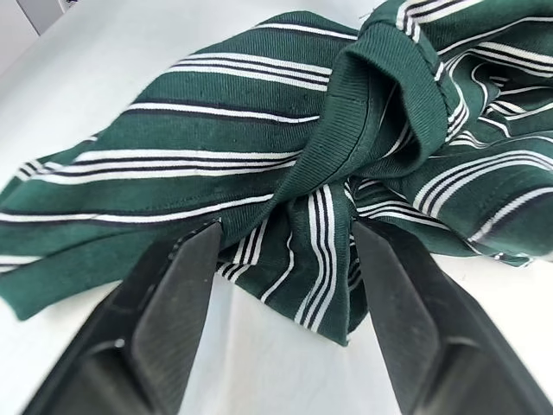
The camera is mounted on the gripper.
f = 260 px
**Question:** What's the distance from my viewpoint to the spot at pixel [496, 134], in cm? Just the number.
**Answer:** 12.1

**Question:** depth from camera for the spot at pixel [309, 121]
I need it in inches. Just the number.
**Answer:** 4.3

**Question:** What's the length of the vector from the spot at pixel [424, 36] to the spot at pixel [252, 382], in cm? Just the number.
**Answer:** 13.8

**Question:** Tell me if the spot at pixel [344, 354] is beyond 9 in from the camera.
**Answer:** No

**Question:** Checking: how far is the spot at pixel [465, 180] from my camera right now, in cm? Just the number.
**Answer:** 9.3

